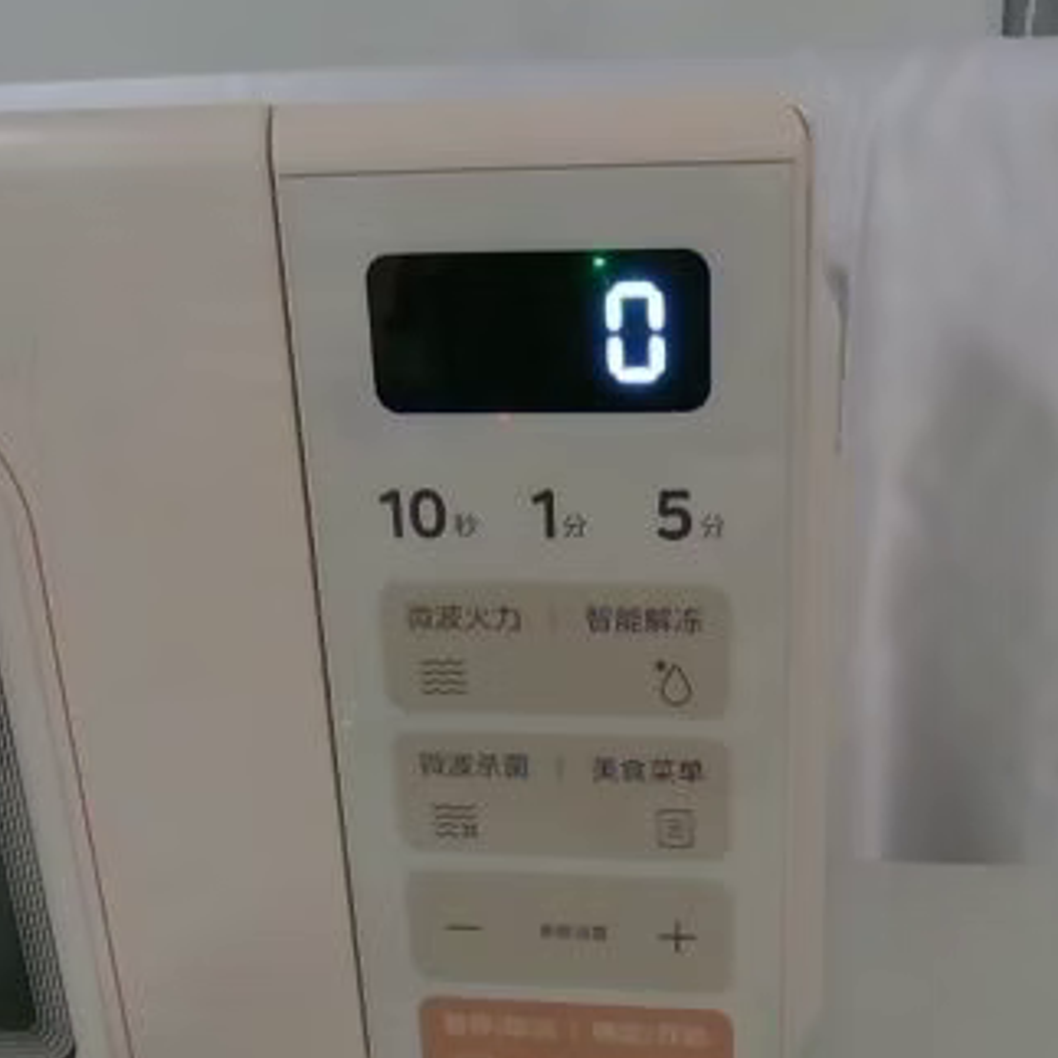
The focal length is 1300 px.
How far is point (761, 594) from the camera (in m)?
0.208
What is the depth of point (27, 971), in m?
0.257
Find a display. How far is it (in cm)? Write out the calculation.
Location: (479, 332)
Edges: (371, 330), (709, 330)
Apparent span = 709 - 371 = 338 px
Real span: about 5.2 cm
Depth = focal length * real span / apparent span = 1300 * 5.2 / 338 = 20.0 cm
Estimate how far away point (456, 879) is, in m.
0.231
